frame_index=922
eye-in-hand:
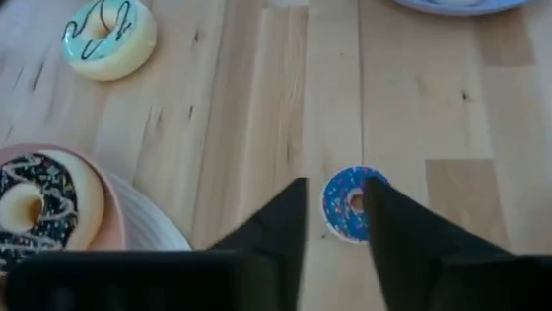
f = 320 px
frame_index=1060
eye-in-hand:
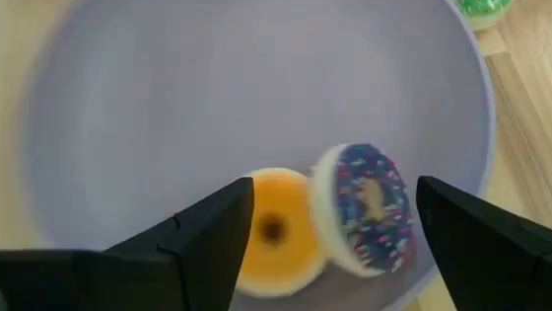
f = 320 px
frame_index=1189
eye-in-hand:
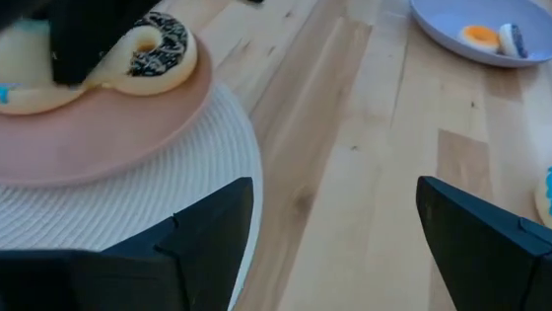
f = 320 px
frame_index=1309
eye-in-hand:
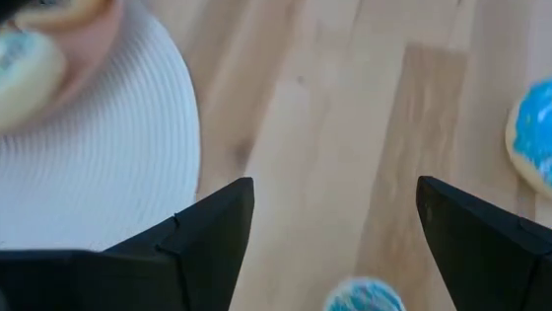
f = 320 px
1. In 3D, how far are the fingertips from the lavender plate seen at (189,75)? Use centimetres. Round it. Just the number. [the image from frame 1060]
10
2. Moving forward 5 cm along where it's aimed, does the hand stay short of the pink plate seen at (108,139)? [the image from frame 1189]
Yes.
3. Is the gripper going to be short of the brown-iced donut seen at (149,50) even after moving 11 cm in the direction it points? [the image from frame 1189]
Yes.
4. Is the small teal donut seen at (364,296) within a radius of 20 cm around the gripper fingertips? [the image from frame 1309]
Yes.
